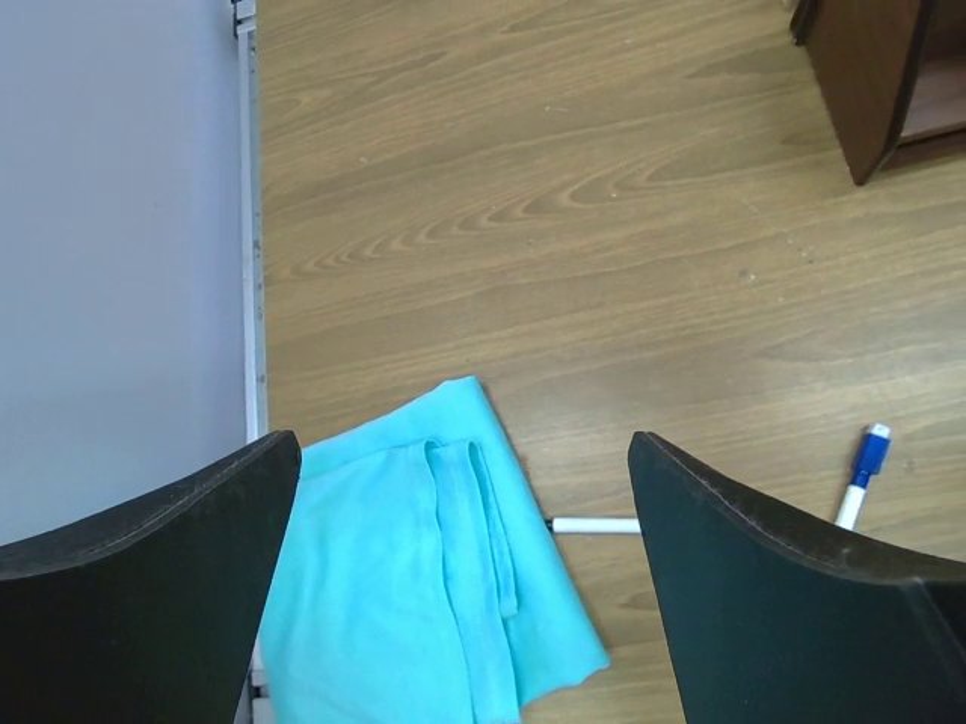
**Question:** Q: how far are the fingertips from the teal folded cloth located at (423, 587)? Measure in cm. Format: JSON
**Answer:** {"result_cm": 25}

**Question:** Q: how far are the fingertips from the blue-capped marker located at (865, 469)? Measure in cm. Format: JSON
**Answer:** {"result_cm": 30}

